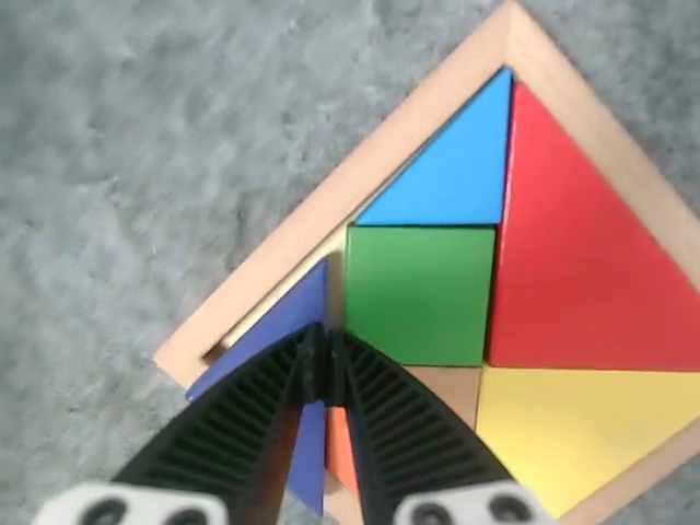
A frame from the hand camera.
Question: How far away does the spot at pixel <267, 361> sit from the point where this was shot? Answer in centimeters.
Answer: 11.0 cm

Question: need distance the tray at <438, 109> to the spot at pixel <376, 170>
Answer in centimeters.
Answer: 1.9 cm

Question: How far away does the tray at <438, 109> sit from the point where this was shot? Answer in centimeters.
Answer: 11.2 cm

Question: In this picture, how far from the camera is the spot at pixel <338, 91>? Answer in centimeters.
Answer: 11.8 cm

Question: Quick one: depth of the spot at pixel <159, 100>? Answer in centimeters.
Answer: 11.9 cm

Question: What distance is there between the spot at pixel <189, 321> and the spot at pixel <288, 112>? Answer in centimeters.
Answer: 5.8 cm

